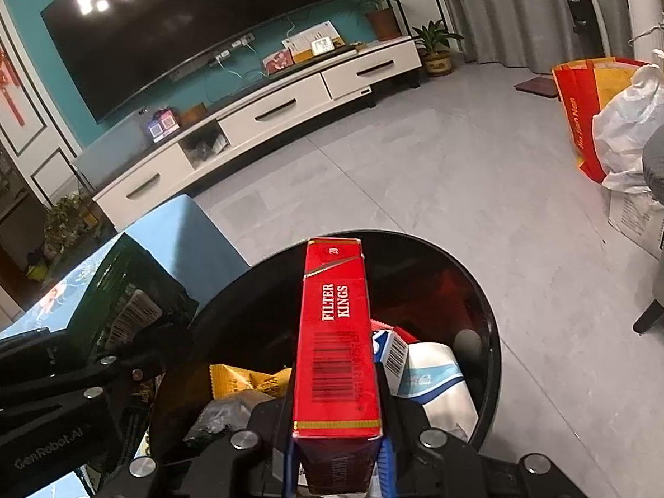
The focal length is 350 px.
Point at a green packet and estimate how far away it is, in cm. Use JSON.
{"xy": [129, 293], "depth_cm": 12.9}
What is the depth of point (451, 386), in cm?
24.2
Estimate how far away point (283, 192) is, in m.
1.370
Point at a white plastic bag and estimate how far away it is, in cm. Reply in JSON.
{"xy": [617, 156], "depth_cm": 51.0}
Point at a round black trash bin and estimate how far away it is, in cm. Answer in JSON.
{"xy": [422, 290], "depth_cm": 24.4}
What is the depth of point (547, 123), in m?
1.081
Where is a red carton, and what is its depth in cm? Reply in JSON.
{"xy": [338, 422], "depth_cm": 8.2}
